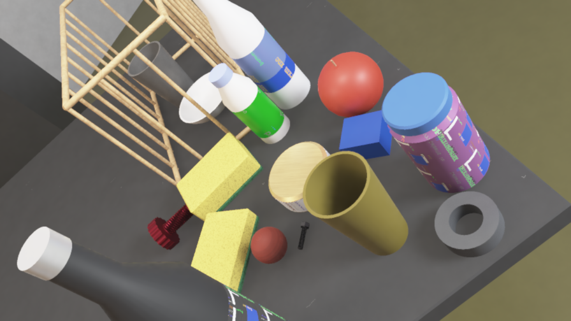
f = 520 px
> Estimate the distance from the camera to the can at 294,173. Answer in cm. Leave out the unit.
61.9
> Let me know the depth of the block at 366,135. Answer in cm. Leave out the unit.
59.3
> Please tell me the depth of the jar at 436,132 as seen from the camera. Answer in cm. Leave out the unit.
44.8
> The spot at pixel 506,130 — depth (cm)? Leave out the unit.
151.4
